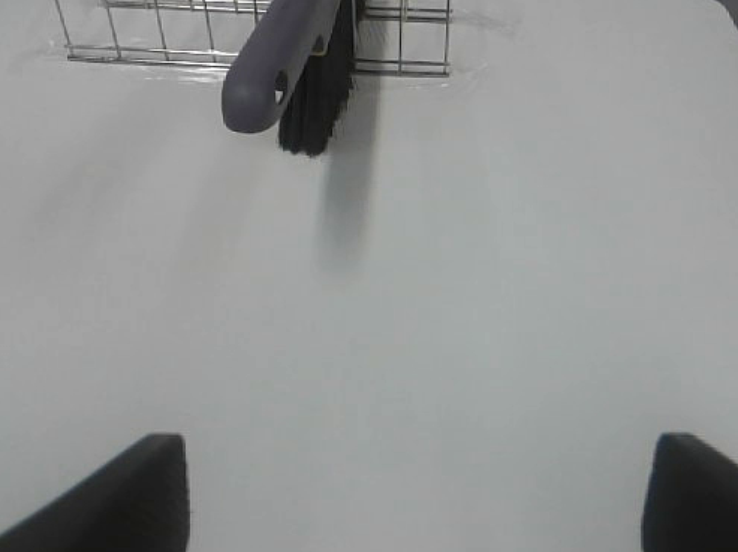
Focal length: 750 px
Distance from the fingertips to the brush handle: 32.2 centimetres.
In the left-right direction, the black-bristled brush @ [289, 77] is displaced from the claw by 5.8 centimetres to the left.
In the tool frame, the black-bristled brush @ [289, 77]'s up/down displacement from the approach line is 4.0 centimetres up.
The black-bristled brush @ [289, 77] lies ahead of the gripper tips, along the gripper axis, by 28.9 centimetres.
